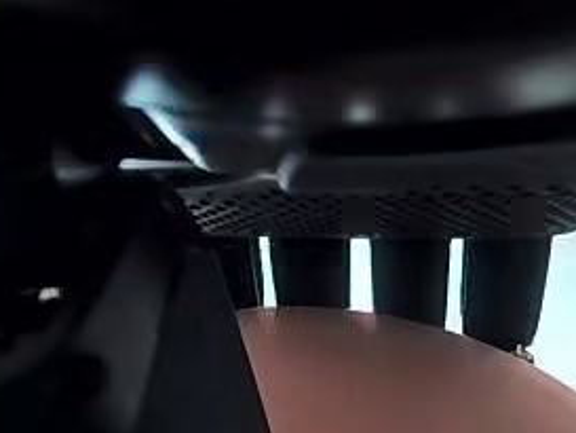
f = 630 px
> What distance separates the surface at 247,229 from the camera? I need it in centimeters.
About 8.6 centimeters
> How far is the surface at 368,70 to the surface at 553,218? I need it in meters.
About 0.047 meters
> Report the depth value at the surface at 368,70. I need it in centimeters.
About 5.0 centimeters
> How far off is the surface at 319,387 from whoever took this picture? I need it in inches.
About 4.4 inches
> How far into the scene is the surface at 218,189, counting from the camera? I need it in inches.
About 3.0 inches
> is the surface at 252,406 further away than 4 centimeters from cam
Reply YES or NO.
YES
